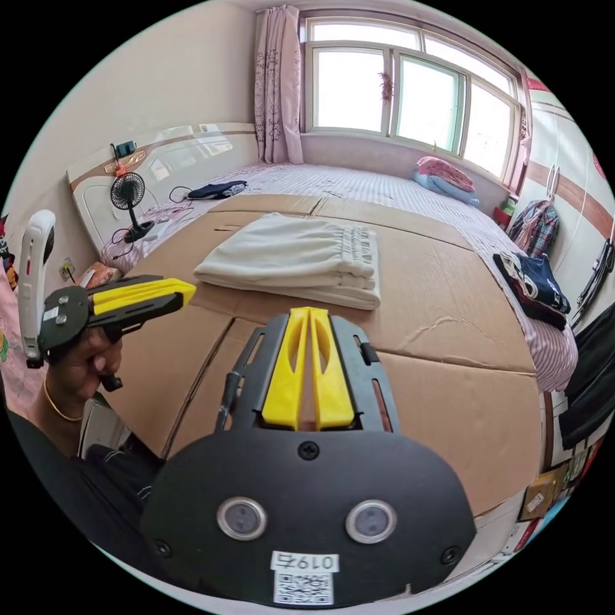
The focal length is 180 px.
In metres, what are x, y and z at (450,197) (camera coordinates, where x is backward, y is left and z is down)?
(-1.522, -1.692, -1.324)

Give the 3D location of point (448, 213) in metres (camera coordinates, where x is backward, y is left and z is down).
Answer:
(-1.074, -1.109, -0.749)

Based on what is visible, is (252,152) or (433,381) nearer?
(433,381)

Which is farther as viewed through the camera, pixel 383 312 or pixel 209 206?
pixel 209 206

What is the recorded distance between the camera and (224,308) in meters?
0.42

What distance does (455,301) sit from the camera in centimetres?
42.4

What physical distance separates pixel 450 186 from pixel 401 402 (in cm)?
249.8

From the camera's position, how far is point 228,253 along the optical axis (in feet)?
1.55

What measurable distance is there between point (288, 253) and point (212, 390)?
1.173 ft

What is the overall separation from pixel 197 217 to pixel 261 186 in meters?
0.68

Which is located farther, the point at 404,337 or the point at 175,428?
the point at 404,337

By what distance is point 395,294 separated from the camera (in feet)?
1.44

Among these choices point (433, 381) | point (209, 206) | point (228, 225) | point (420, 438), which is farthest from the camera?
point (209, 206)

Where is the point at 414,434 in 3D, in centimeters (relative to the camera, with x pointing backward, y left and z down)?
(-23.2, -18.3, 21.6)

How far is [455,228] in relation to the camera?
83.3 centimetres

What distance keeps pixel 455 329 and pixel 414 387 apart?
0.21 metres

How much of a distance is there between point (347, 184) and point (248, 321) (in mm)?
1570

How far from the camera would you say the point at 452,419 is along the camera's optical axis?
0.773 feet

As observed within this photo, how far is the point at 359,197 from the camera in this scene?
3.620 ft

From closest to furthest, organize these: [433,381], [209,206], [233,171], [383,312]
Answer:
[433,381], [383,312], [209,206], [233,171]

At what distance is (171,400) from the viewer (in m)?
0.27

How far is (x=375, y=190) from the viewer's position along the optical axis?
4.169 ft

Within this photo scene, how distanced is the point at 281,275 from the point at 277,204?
67.4cm
